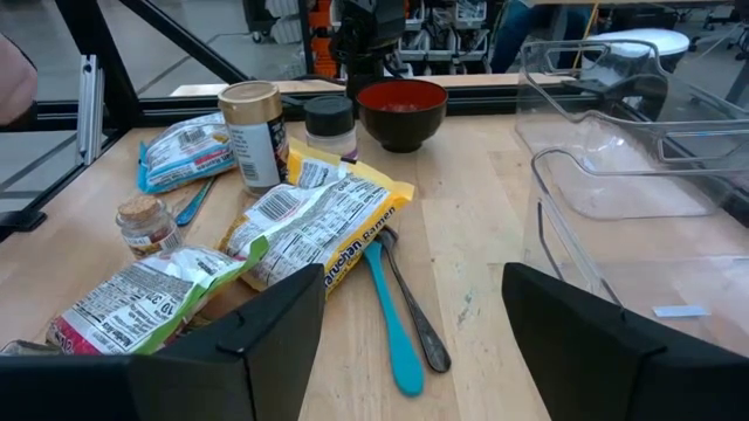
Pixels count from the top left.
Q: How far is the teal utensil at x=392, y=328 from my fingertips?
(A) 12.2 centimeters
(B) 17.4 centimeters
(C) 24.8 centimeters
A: B
